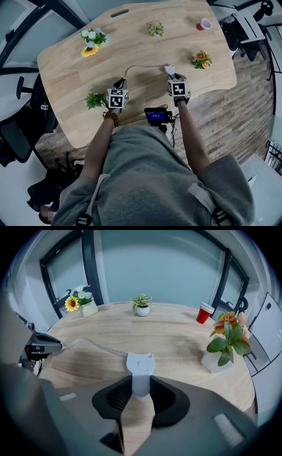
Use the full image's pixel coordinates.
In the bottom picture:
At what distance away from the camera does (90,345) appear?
0.177m

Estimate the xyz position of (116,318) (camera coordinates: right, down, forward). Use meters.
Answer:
(-0.114, -0.112, 0.282)

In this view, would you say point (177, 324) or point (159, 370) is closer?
point (159, 370)

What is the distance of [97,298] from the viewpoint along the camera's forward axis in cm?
60.1

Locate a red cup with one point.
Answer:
(204,313)

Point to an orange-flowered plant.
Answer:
(225, 340)

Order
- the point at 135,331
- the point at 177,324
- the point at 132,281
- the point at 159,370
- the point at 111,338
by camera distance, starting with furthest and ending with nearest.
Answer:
the point at 132,281 > the point at 177,324 > the point at 135,331 > the point at 111,338 > the point at 159,370

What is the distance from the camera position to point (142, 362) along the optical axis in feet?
0.390

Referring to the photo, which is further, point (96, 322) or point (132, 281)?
point (132, 281)

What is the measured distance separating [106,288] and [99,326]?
2.430ft

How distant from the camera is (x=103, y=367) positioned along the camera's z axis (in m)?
0.136

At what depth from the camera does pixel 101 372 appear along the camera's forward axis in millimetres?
128

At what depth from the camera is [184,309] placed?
0.390 metres

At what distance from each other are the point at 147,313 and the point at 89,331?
0.844ft

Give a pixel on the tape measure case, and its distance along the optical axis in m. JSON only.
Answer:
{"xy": [140, 365], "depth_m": 0.116}

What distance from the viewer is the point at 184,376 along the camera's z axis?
12.2cm

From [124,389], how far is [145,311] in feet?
0.900

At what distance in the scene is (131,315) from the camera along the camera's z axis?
0.981 feet

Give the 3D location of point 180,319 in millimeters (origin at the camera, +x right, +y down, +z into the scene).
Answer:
(194, -113, 283)

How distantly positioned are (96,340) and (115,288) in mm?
796
